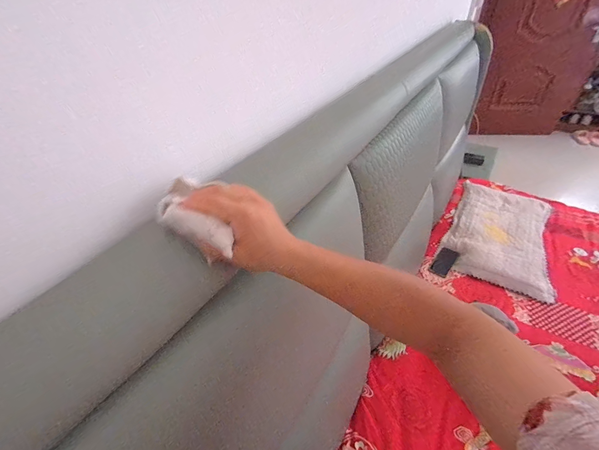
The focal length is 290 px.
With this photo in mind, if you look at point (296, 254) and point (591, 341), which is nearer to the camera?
point (296, 254)

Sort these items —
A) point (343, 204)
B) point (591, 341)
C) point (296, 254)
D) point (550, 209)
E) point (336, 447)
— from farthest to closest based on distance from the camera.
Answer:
point (550, 209), point (591, 341), point (336, 447), point (343, 204), point (296, 254)

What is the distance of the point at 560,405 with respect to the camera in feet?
0.702

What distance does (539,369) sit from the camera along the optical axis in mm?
260

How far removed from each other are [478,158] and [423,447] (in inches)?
62.79

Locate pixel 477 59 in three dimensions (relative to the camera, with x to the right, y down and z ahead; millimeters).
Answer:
(817, -759, 1337)

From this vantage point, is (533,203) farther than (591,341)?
Yes

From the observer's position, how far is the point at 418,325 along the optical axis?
0.323 meters

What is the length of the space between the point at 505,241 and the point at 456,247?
221mm

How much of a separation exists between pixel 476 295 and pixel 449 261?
0.190m

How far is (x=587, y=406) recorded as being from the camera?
0.211 m

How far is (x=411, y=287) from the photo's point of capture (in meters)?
0.335

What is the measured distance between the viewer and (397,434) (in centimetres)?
82.3

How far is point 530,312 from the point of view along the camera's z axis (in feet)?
3.480

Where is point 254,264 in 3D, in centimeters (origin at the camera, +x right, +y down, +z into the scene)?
(-4.8, 4.2, 31.1)

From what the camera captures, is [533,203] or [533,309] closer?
[533,309]

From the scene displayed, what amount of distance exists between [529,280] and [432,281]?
1.179ft

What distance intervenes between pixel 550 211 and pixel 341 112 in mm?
1342

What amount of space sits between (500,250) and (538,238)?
24.4cm

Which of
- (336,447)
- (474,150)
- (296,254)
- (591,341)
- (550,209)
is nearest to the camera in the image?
(296,254)

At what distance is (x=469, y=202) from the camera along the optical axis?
1.483 metres

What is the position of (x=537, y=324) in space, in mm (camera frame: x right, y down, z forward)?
(844, 352, 1032)

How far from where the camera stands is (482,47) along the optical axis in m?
1.329
